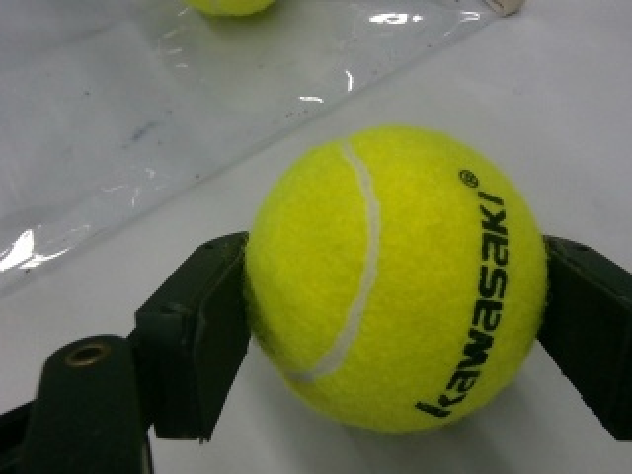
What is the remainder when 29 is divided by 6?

The remainder is 5.

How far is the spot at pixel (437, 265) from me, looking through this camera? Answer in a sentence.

Measured from the camera, the spot at pixel (437, 265) is 6.5 cm away.

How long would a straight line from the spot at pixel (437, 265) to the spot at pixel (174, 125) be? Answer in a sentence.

Between the spot at pixel (437, 265) and the spot at pixel (174, 125), the distance is 14.1 cm.

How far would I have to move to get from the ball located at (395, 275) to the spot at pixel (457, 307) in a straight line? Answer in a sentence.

Taking depth into account, the ball located at (395, 275) and the spot at pixel (457, 307) are 1.1 cm apart.

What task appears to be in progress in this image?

Gripping a tennis ball.

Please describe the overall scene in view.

A yellow-green tennis ball with black lettering is positioned between the two black jaws of a gripper above a white surface. Behind it lies a sheet of clear, shiny plastic. Part of another yellow object is visible at the top edge of the image.

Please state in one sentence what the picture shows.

The picture shows a black gripper with a bright yellow tennis ball between its jaws, with clear plastic on a white surface behind it.

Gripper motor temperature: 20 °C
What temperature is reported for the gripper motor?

20 °C

